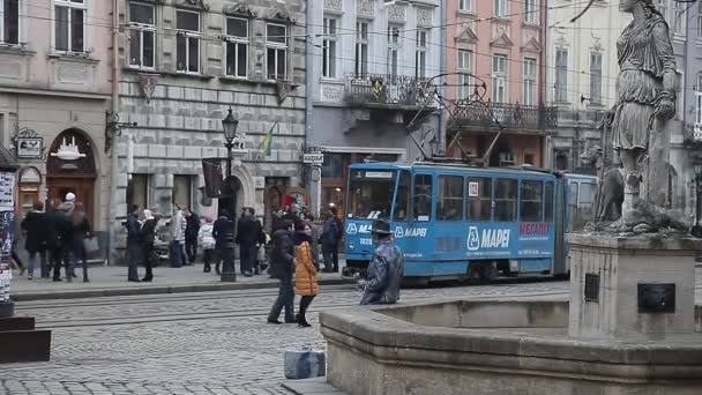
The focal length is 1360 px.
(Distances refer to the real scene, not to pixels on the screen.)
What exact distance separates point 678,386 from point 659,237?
7.50 feet

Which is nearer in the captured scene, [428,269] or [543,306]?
[543,306]

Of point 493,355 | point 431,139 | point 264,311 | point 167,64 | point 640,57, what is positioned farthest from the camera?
point 431,139

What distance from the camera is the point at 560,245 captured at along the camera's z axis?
36.0 meters

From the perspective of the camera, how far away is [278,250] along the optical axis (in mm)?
20906

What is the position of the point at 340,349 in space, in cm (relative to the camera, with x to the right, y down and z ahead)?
(-10, 142, 1271)

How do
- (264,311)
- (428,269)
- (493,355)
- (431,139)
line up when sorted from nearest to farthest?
1. (493,355)
2. (264,311)
3. (428,269)
4. (431,139)

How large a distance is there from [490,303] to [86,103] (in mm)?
22075

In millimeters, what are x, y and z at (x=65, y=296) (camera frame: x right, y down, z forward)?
(-5692, 1966, 27141)

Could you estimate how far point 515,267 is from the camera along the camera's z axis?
113 feet

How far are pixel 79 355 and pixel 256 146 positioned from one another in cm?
2393

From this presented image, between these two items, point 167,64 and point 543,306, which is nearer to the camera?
point 543,306

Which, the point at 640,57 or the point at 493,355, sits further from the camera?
the point at 640,57

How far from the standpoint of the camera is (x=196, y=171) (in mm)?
38375

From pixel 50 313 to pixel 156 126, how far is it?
573 inches

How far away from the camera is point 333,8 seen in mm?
42938

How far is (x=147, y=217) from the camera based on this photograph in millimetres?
31766

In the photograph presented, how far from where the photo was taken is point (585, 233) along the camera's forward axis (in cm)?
1286

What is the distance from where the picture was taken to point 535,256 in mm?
35062

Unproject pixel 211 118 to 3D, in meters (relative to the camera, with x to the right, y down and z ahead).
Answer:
(-3.97, -2.26, 38.91)

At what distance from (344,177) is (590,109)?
564 inches

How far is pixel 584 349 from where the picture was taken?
33.8ft

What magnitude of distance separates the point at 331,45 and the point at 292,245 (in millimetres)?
22689
